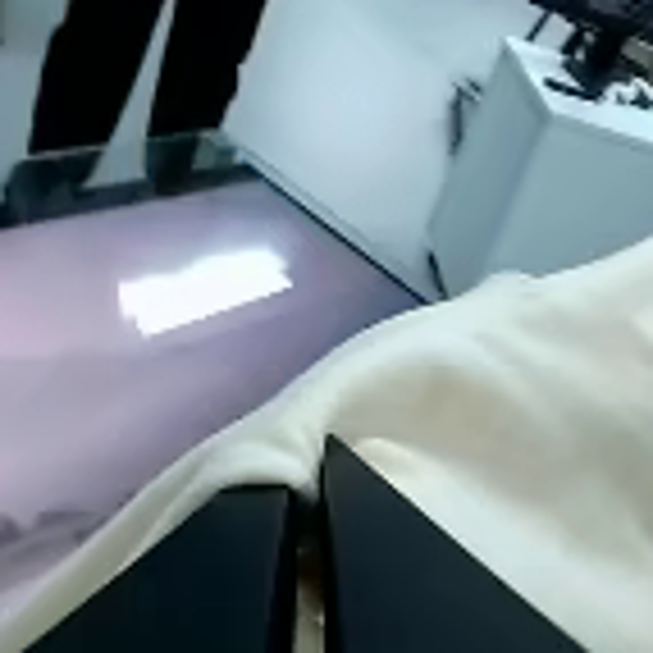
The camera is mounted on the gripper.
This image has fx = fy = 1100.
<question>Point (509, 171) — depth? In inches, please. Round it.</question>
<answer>Close to 113 inches.</answer>
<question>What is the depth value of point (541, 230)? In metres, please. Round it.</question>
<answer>About 2.85 metres.</answer>
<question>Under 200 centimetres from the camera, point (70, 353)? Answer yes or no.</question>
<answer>Yes.</answer>
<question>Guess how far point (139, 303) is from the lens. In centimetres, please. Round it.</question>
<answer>It's about 118 centimetres away.</answer>
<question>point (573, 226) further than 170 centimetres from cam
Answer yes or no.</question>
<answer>Yes.</answer>
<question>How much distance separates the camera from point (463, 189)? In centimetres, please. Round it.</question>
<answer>The depth is 314 centimetres.</answer>
